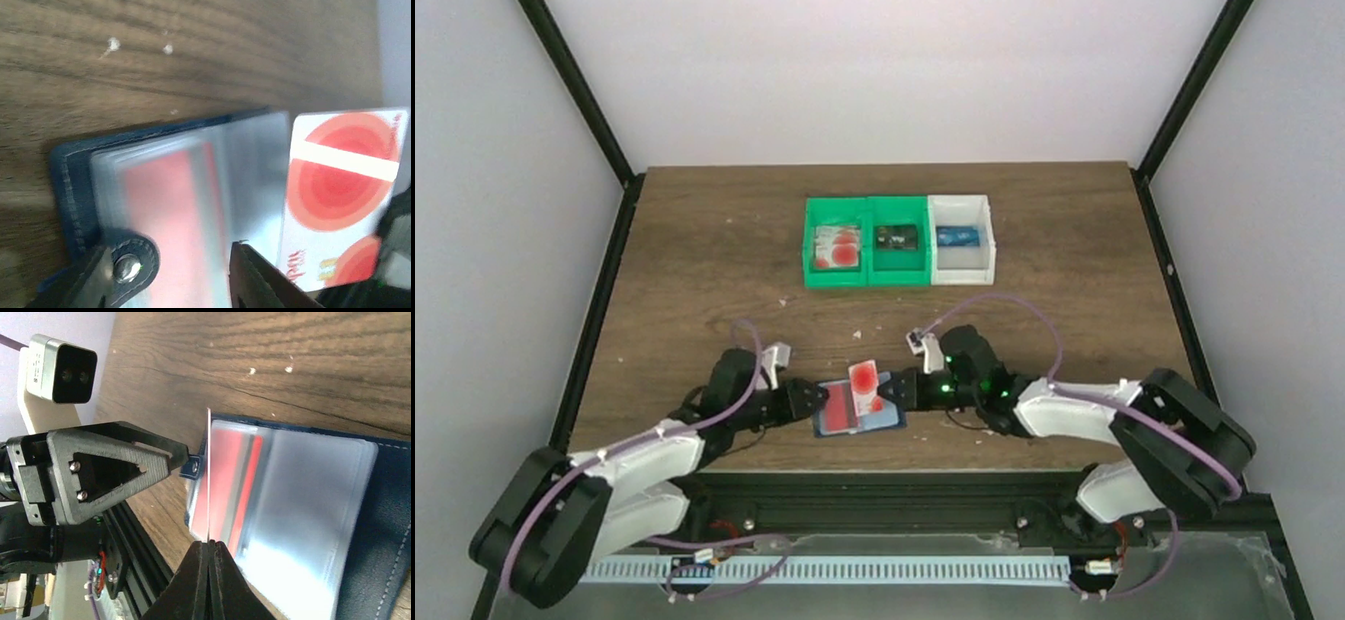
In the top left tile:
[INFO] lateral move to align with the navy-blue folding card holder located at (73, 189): left: 3.2 centimetres
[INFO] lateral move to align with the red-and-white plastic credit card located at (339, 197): right: 7.3 centimetres
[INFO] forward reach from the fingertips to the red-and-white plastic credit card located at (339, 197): 3.8 centimetres
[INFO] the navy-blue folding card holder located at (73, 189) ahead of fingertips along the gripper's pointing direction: 1.5 centimetres
